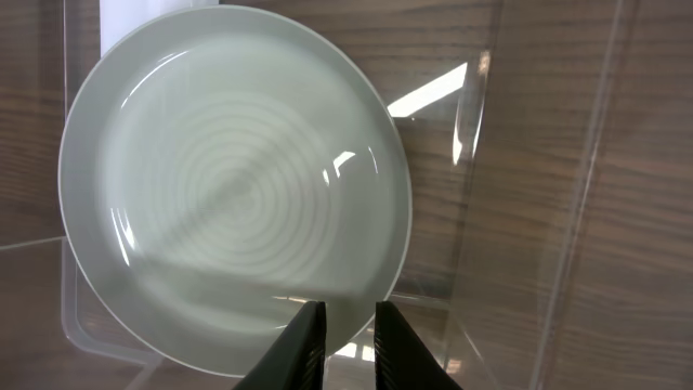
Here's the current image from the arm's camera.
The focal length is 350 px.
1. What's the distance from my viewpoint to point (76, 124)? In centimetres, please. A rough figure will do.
About 18 centimetres.
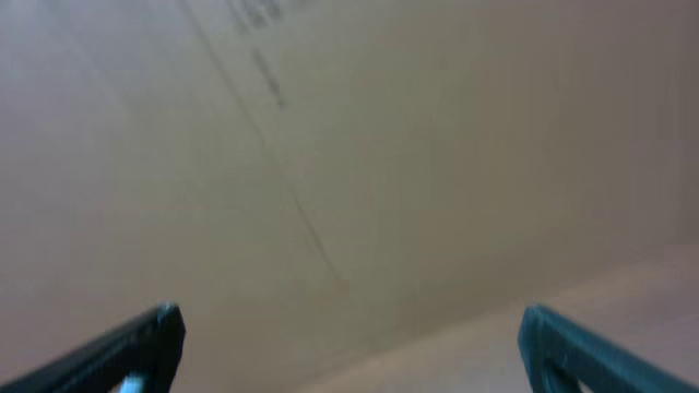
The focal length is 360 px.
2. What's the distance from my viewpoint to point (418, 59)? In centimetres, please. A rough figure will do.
About 47 centimetres.
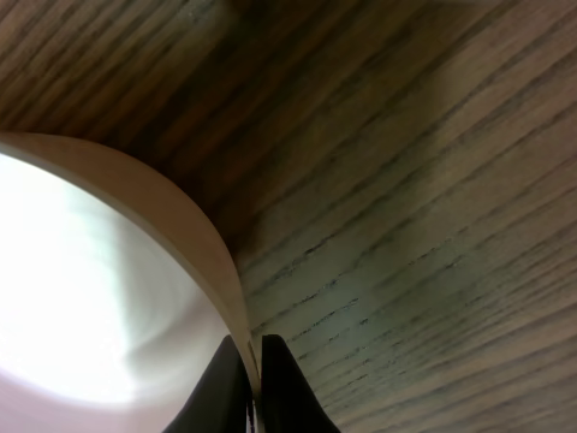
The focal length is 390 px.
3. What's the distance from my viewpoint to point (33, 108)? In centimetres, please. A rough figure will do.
About 10 centimetres.
